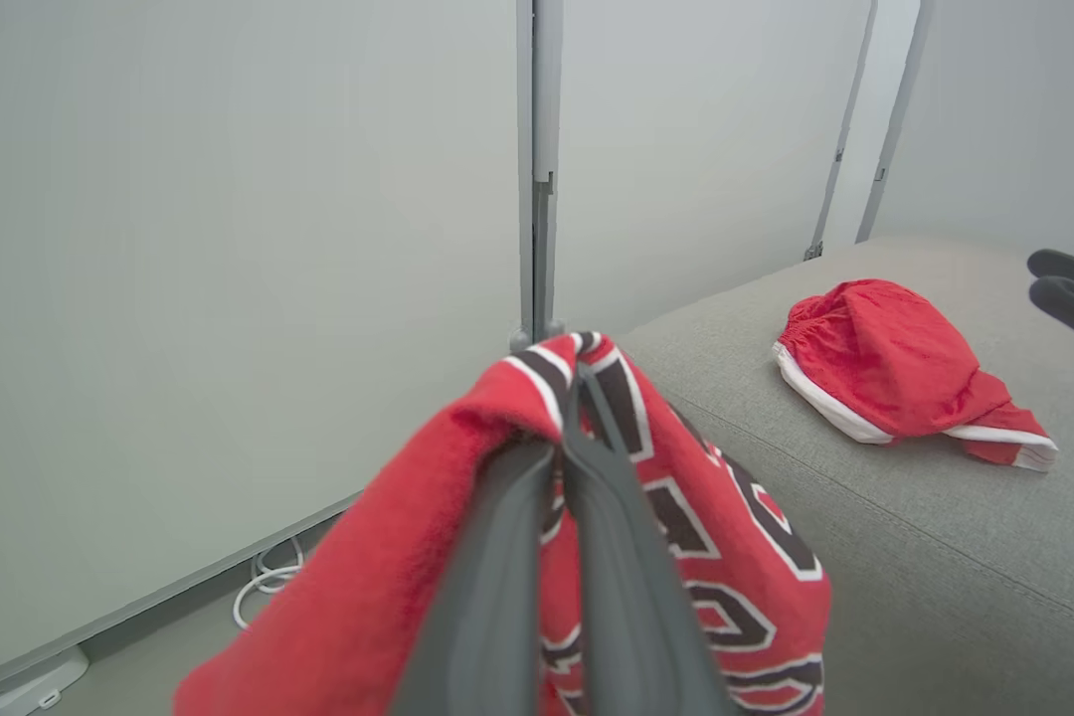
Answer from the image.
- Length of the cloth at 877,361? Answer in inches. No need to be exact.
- 9 in
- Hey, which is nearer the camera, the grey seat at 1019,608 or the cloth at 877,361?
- the grey seat
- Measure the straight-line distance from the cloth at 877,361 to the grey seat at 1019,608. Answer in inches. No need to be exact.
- 8 in
